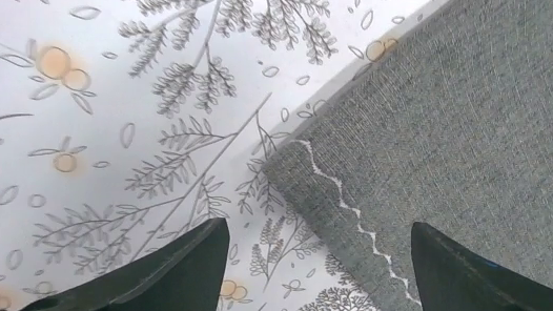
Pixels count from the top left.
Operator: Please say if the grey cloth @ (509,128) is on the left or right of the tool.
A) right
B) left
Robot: A
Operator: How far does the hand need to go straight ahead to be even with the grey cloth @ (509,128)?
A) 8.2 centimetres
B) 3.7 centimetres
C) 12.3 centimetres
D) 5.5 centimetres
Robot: A
